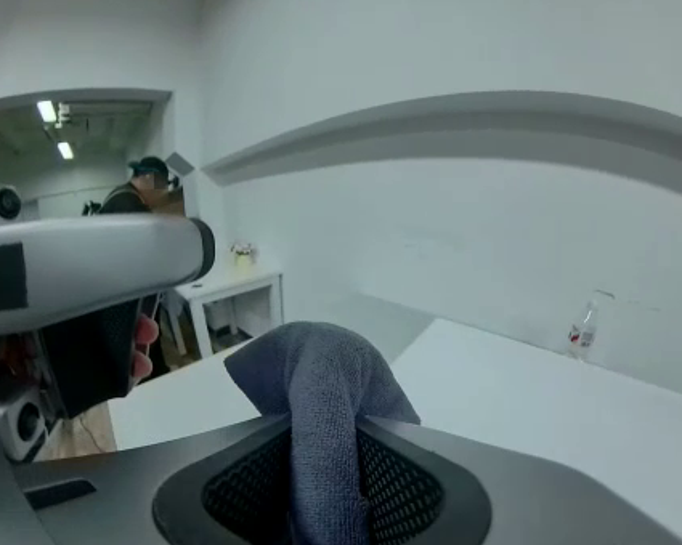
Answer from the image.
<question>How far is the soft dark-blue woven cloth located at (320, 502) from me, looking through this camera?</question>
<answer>6.5 cm</answer>
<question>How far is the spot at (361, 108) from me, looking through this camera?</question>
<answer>77.1 cm</answer>
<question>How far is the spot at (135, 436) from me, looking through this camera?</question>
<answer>30.7 cm</answer>
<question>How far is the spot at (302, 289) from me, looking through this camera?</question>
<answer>137.4 cm</answer>
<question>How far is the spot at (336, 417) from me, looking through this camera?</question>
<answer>8.7 cm</answer>
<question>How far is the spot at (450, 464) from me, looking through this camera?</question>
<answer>5.8 cm</answer>
